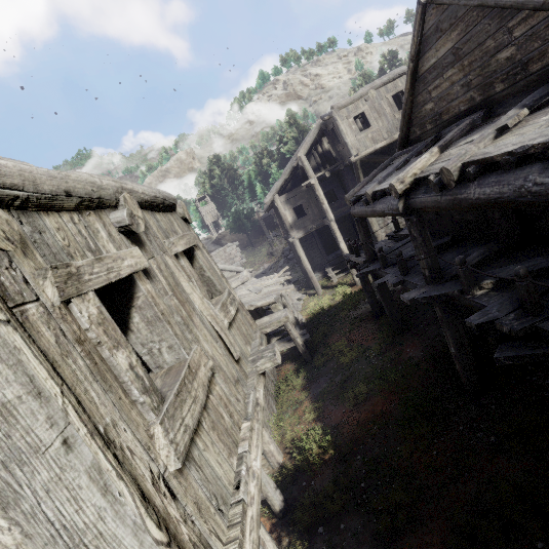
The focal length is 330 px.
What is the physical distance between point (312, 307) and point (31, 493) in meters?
21.3

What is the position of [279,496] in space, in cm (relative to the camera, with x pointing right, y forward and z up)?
(15, 974, -634)

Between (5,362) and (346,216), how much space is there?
82.8ft

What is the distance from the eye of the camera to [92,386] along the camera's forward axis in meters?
1.85

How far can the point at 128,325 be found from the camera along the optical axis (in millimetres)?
2988

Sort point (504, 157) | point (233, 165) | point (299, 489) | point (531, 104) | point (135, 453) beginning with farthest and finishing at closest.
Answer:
point (233, 165), point (299, 489), point (531, 104), point (504, 157), point (135, 453)

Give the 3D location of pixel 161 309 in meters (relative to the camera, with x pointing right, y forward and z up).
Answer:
(-1.04, 3.04, -0.31)

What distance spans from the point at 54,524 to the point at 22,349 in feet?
2.47

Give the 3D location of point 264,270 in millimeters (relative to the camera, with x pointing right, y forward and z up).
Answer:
(-1149, 36569, 552)

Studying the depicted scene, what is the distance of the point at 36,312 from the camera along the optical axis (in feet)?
5.71

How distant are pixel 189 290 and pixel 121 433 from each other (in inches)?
88.9

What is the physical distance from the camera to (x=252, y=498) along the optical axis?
267cm

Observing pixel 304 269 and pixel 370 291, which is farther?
pixel 304 269

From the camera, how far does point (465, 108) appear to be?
7940mm

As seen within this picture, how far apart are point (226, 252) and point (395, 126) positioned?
20466 millimetres

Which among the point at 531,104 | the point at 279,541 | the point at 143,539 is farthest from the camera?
the point at 279,541

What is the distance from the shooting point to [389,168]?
35.5 feet

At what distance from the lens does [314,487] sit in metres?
9.81

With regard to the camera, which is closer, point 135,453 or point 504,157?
point 135,453

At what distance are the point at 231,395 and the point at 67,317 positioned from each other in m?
2.02

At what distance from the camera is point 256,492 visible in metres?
2.76

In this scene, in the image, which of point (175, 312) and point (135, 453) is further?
point (175, 312)

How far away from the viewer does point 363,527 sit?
25.3 feet
